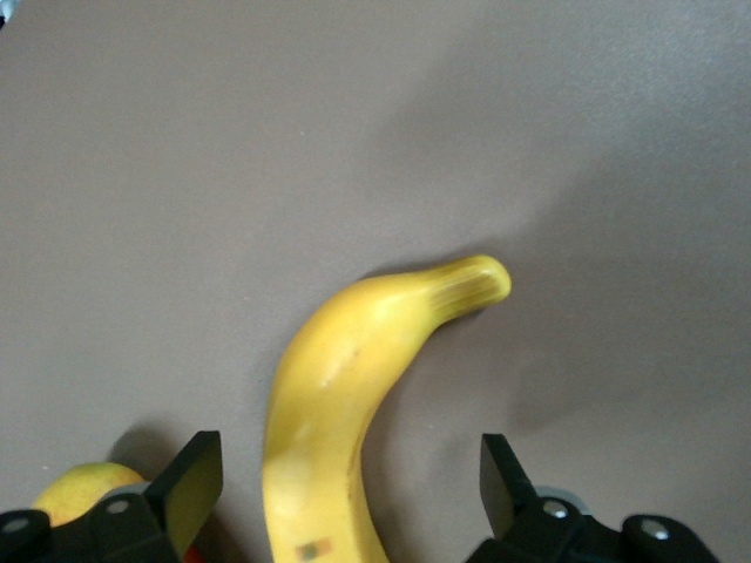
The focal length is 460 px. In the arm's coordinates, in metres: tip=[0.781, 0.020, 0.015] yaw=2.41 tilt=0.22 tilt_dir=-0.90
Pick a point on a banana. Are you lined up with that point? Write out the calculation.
Banana: pixel (339, 398)
Going straight down, the gripper lands at: (350, 458)
Offset right in the image ≈ 0.001 m
Offset up in the image ≈ 0.027 m
Image right, in the arm's axes = (cos(yaw), sin(yaw)) = (cos(2.41), sin(2.41)) = (-0.744, 0.668)
Image up, in the arm's axes = (-sin(yaw), cos(yaw)) = (-0.668, -0.744)
Move = offset right · image right + offset up · image up = 0.001 · (-0.744, 0.668) + 0.027 · (-0.668, -0.744) = (-0.019, -0.019) m
New position = tip + move = (0.781, 0.020) + (-0.019, -0.019) = (0.762, 0.001) m
Distance to move = √((-0.019)² + (-0.019)²) = 0.027 m
Lined up (within 0.02 m)? 0.027 ≥ 0.02, so no
